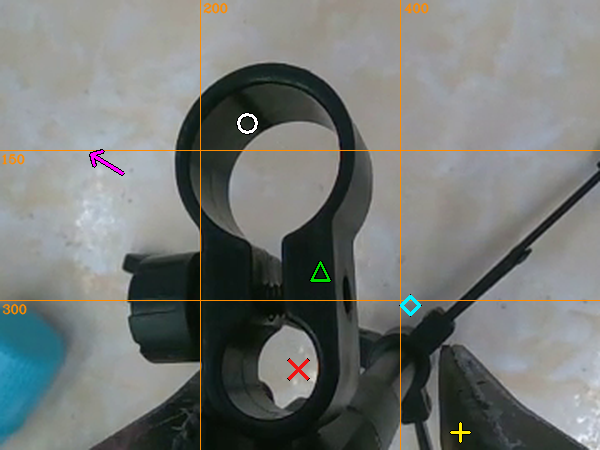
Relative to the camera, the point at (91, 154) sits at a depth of 32.6 cm.
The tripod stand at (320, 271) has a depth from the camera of 11.0 cm.
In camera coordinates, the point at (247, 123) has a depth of 12.9 cm.
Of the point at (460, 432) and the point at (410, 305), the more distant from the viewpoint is the point at (410, 305).
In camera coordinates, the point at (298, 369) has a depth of 30.3 cm.
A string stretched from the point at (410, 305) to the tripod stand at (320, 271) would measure 18.8 cm.
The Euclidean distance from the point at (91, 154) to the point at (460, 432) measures 25.7 cm.
